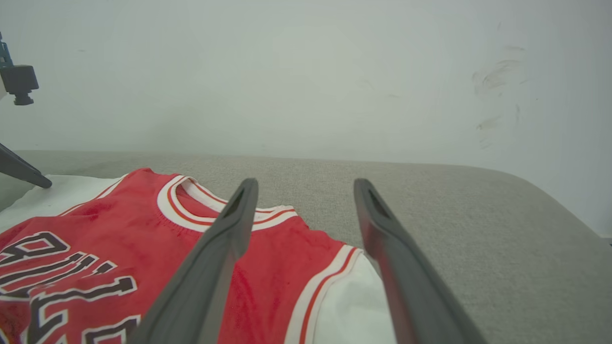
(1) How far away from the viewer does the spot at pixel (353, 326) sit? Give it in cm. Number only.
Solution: 16.2
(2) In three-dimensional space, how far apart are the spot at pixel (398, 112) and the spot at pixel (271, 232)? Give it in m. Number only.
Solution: 0.405
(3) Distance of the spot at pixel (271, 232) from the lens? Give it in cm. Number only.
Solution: 22.4
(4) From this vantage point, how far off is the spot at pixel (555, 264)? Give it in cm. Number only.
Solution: 21.9
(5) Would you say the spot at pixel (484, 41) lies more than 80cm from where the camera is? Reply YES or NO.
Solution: NO
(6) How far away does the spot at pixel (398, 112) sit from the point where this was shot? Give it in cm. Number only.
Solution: 50.8
